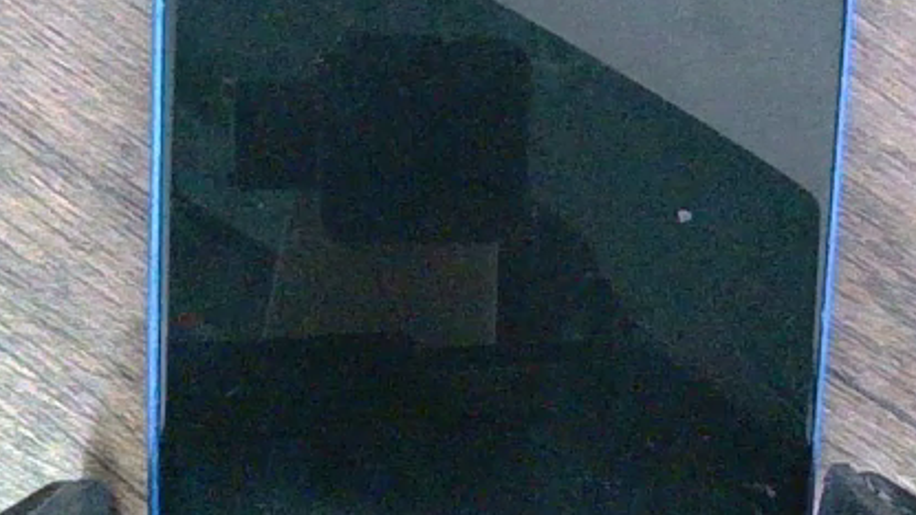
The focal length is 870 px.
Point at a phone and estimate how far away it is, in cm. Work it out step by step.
Location: (498, 113)
Opposite edges: (150, 285), (826, 296)
Apparent size = sqrt((826 - 150)^2 + (296 - 285)^2) = 676 px
Physical size: about 7.1 cm
Depth = focal length * physical size / apparent size = 870 * 7.1 / 676 = 9.1 cm
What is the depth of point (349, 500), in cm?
9.1
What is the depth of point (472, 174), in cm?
8.9
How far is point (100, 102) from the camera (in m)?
0.093
